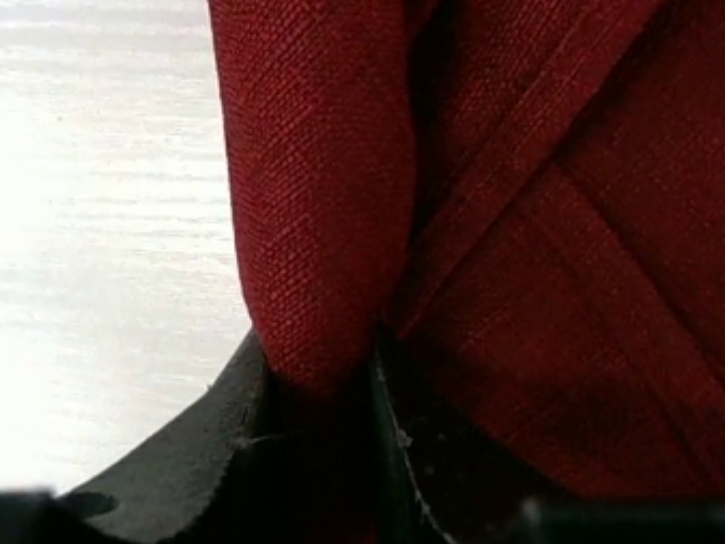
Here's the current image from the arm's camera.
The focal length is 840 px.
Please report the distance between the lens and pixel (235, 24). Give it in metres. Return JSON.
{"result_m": 0.112}
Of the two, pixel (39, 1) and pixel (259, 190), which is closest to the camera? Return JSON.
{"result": "pixel (259, 190)"}
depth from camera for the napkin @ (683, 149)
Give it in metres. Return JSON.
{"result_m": 0.124}
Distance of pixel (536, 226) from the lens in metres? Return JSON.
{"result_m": 0.132}
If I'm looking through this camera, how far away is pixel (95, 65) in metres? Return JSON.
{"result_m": 0.152}
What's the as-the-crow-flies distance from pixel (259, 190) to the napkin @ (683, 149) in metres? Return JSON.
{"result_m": 0.062}
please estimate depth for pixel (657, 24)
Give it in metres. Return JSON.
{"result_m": 0.121}
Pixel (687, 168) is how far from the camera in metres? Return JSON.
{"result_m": 0.125}
